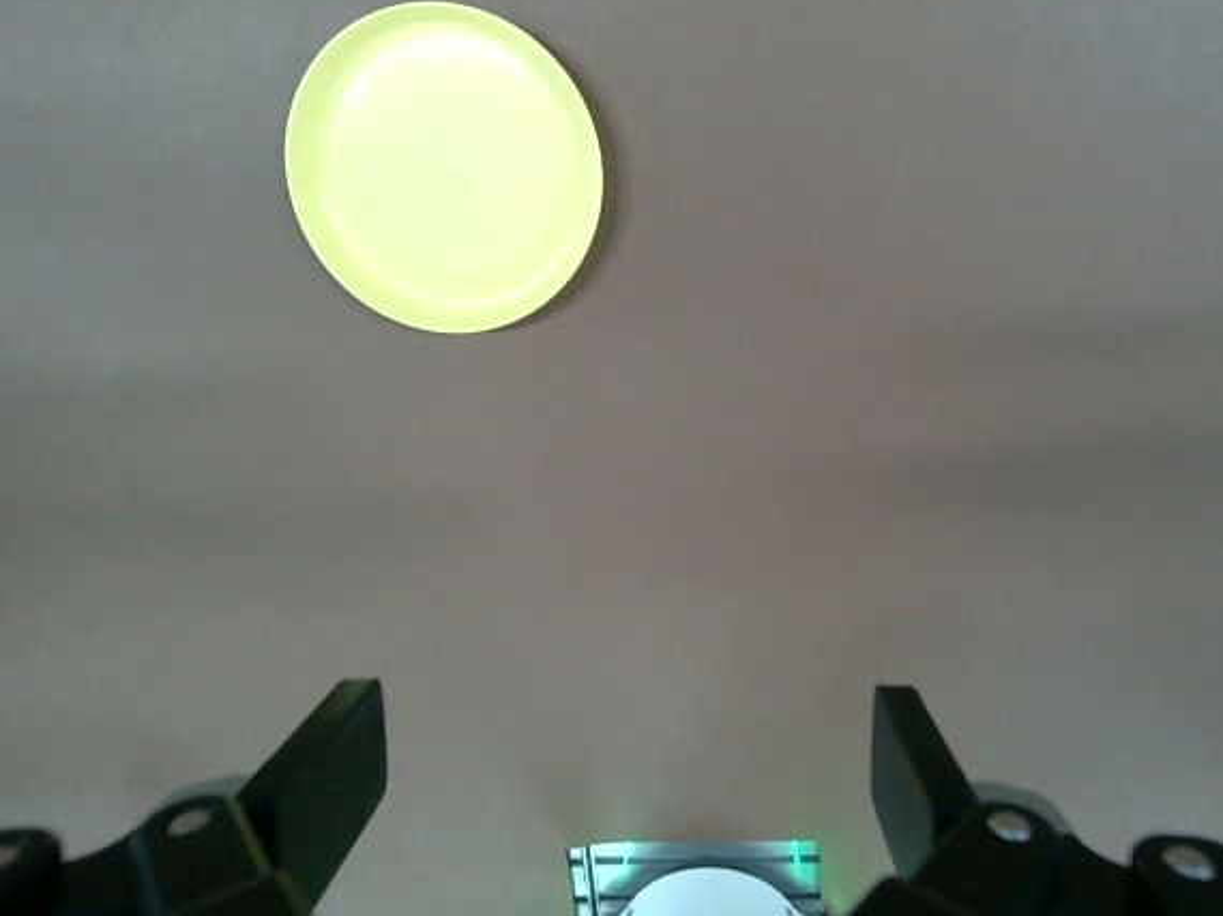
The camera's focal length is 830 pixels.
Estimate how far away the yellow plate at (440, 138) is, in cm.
47.1
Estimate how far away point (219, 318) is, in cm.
52.5
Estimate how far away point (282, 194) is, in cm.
50.1
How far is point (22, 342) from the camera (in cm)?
53.3
